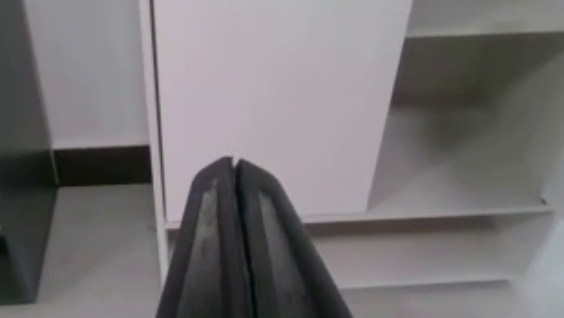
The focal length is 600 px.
**Could you check which is nearer to the camera, the spot at pixel x=369, y=86 or the spot at pixel x=398, y=181? Use a full sentence.**
Looking at the spot at pixel x=369, y=86 and the spot at pixel x=398, y=181, what sits nearer the lens is the spot at pixel x=369, y=86.

**Could you check which is nearer to the camera, the spot at pixel x=511, y=137 or the spot at pixel x=331, y=116? Use a full sentence.**
Looking at the spot at pixel x=511, y=137 and the spot at pixel x=331, y=116, what sits nearer the lens is the spot at pixel x=331, y=116.

**Could you check which is nearer to the camera, the spot at pixel x=466, y=61 or the spot at pixel x=345, y=13? Use a full sentence.**
Looking at the spot at pixel x=466, y=61 and the spot at pixel x=345, y=13, what sits nearer the lens is the spot at pixel x=345, y=13.

**Quick sanity check: the spot at pixel x=375, y=256 more than 14 in out from the camera? Yes or no?**
Yes

**Estimate the real-world distance between the spot at pixel x=466, y=61 and the spot at pixel x=369, y=86. A rough figure will do. Use a full sentence.**
The Euclidean distance from the spot at pixel x=466, y=61 to the spot at pixel x=369, y=86 measures 13 in.

